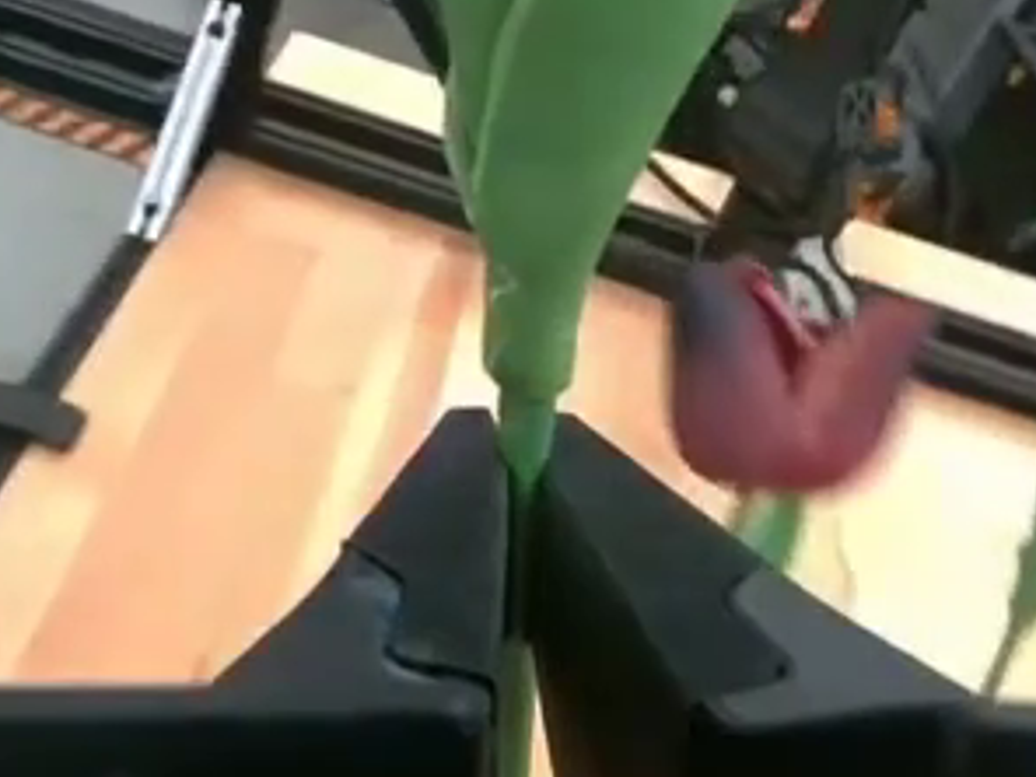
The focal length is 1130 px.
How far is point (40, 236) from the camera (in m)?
1.850
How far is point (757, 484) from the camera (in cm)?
21.5
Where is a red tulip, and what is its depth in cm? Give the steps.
Position in the image: (785, 390)
Opposite edges: (675, 357), (892, 412)
Size in pixels = sqrt((892 - 675)^2 + (412 - 357)^2) = 224 px
Actual size: about 4.1 cm
Distance from the camera = focal length * actual size / size in pixels = 1130 * 4.1 / 224 = 20.7 cm
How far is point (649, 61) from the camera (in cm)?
7.6
